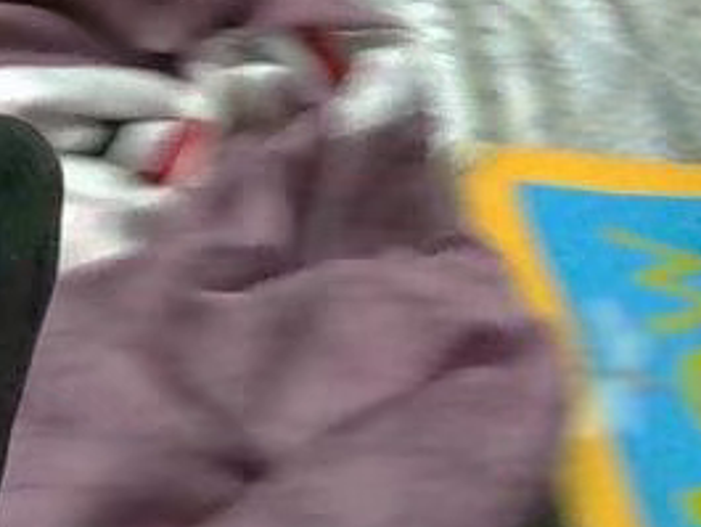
[request] The point at <9, 189> and the point at <149, 67>: which of them is farther from the lens?
[reply] Checking the point at <9, 189> against the point at <149, 67>, the farther from the camera turns out to be the point at <149, 67>.
[request] Depth-wise, the point at <511, 51> or the point at <374, 279>: which comes first?
[reply] In the comparison between the point at <511, 51> and the point at <374, 279>, the closer to the camera is the point at <374, 279>.
[request] Please tell me the depth of the point at <554, 128> as seen from the camera. (Unit: cm) No need to be exact.
[reply] The depth of the point at <554, 128> is 34 cm.
[request] How far back from the lens is the point at <546, 115>, in cm? No need to be exact.
[reply] The camera sees the point at <546, 115> at a depth of 34 cm.
